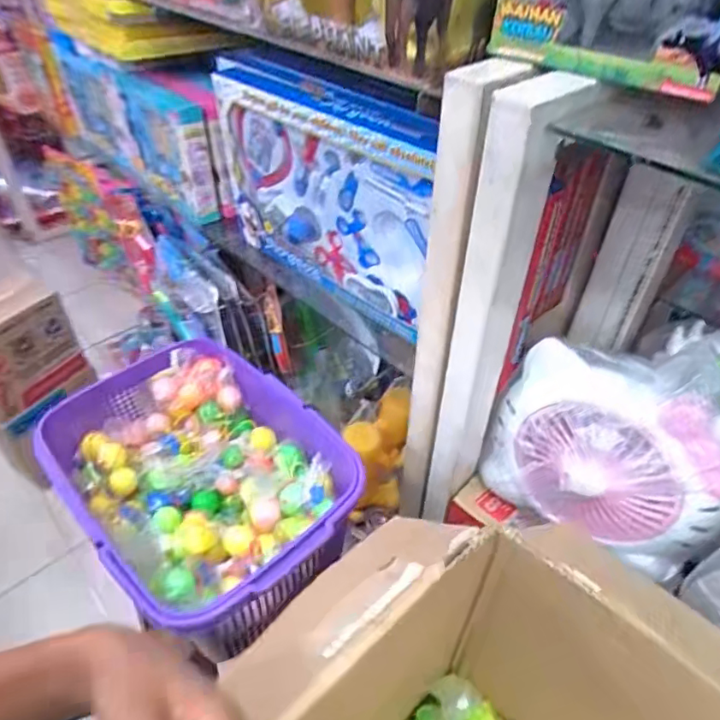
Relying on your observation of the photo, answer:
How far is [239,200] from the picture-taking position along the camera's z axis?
3.034 ft

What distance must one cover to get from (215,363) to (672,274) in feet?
2.35

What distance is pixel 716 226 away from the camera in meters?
0.79

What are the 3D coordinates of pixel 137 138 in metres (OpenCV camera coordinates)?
(-0.436, -0.434, 1.067)

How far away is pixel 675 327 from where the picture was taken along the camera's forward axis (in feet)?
2.44

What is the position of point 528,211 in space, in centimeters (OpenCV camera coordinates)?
(14.9, -13.1, 48.1)

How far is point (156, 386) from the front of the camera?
0.80m

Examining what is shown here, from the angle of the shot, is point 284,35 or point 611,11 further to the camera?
point 284,35

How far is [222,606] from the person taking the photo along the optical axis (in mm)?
544

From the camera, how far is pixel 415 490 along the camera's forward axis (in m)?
0.75

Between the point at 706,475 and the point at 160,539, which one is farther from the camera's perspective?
the point at 160,539

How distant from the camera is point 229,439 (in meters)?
0.80

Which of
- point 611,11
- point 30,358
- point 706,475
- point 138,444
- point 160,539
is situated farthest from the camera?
point 30,358

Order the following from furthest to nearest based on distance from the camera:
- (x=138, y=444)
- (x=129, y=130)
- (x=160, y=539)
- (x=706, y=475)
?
(x=129, y=130), (x=138, y=444), (x=160, y=539), (x=706, y=475)

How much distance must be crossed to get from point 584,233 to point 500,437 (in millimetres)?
296

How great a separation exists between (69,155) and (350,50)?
1183 mm

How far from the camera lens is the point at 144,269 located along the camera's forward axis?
1364 mm

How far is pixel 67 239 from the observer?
230.9 cm

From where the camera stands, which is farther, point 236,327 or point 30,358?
point 30,358

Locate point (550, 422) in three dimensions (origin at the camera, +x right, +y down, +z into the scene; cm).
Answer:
(21.8, 7.2, 62.5)

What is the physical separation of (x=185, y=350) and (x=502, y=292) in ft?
1.58

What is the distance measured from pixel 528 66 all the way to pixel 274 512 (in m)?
0.56

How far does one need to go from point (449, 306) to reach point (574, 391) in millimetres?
174
